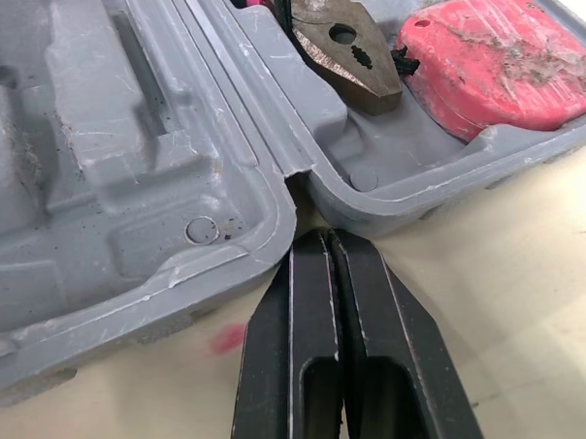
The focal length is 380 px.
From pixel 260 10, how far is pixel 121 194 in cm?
7.1

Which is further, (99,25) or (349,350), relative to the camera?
(99,25)

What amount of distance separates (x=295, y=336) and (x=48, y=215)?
0.07 metres

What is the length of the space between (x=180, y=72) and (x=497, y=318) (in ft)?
0.34

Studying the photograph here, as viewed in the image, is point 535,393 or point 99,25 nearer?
point 535,393

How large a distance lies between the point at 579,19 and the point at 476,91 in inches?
2.53

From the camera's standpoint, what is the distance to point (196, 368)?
0.08 metres

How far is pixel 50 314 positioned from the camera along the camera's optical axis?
0.258 ft

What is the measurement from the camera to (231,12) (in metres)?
0.11

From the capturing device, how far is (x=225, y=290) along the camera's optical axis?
7.2cm

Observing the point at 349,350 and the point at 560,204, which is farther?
the point at 560,204

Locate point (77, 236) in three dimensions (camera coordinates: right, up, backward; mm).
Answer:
(-50, -4, -86)

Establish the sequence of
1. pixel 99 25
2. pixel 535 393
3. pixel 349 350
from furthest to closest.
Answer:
pixel 99 25 → pixel 535 393 → pixel 349 350

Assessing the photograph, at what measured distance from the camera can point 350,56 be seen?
108 mm

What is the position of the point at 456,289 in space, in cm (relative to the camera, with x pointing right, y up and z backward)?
(4.2, -1.8, -9.7)

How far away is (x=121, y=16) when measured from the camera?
0.12m

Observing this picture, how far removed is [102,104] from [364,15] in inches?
3.17

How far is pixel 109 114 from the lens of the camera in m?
0.09

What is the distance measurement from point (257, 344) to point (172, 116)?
6.6 cm

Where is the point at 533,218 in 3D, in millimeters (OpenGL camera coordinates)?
(69, 0, -108)

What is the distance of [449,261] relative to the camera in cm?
10.0

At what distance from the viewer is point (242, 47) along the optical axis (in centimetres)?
10.6

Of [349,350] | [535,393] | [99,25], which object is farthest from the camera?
[99,25]
